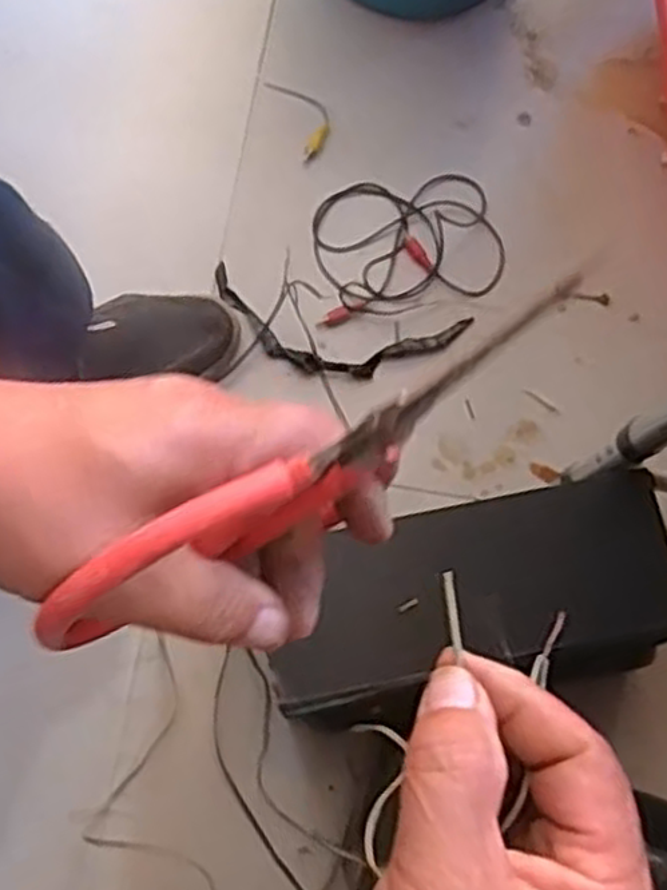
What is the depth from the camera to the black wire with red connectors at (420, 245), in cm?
80.1
